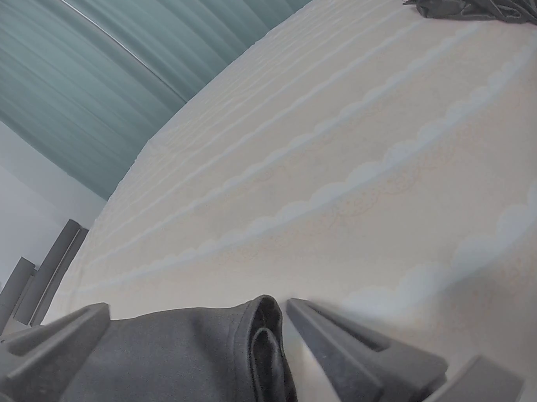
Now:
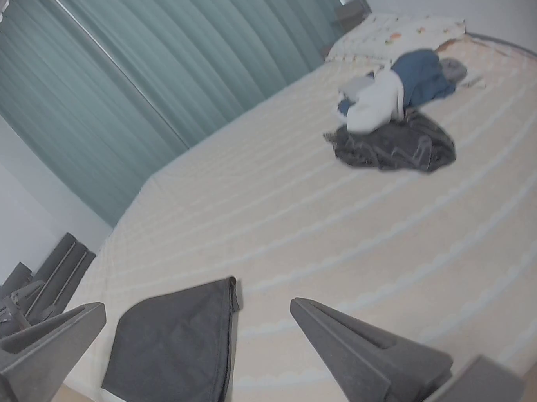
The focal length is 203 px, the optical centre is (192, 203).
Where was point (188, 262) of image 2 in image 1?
[179, 233]
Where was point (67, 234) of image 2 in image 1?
[70, 221]
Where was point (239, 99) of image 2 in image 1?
[242, 37]
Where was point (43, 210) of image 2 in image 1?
[41, 199]
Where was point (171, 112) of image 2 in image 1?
[163, 66]
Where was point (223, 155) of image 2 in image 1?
[229, 83]
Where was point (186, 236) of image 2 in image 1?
[178, 188]
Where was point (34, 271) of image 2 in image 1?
[38, 265]
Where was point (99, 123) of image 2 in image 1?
[85, 93]
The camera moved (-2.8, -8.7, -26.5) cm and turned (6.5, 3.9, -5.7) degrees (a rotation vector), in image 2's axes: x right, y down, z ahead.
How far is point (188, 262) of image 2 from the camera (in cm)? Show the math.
Same point in image 1: (179, 233)
Lens distortion: small
Corrected for the turn = (179, 233) rotated by (-6.5, -3.9, 5.7) degrees = (160, 255)
Parallax in x = 160 - 188 = -28 px
Pixels from centre = 160 - 192 = -32 px
Depth = (focal length * move right - pixels from centre * move ahead) / parallax = (203 * (-2.8) - (-32) * (-26.5)) / (-28) = (-568.4 - 848) / (-28) = -1416.4 / (-28) = 50.6 cm
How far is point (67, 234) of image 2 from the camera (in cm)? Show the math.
Same point in image 1: (70, 221)
Lens distortion: too large to triangulate
Estimated depth: about 222.4 cm
